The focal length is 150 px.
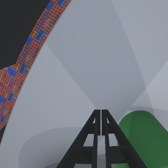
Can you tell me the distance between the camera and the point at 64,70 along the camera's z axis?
0.162 meters

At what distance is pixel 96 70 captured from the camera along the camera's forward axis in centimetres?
15.7

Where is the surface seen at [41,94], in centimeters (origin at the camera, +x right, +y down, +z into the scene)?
(-5.2, 1.3, 17.4)

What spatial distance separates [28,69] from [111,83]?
80.1 centimetres

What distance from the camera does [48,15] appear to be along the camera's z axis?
0.753m

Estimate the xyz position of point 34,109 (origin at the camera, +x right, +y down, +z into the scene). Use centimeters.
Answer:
(-6.3, 3.2, 18.2)

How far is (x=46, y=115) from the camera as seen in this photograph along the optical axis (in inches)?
7.17

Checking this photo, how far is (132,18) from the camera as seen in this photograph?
0.135 metres

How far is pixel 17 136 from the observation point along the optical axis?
0.664ft

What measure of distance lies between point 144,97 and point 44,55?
122mm

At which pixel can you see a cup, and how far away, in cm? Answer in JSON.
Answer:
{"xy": [153, 142], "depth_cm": 9.9}

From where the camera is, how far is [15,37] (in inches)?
26.07

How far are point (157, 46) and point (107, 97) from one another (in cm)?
8.0

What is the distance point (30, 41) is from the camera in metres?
0.811
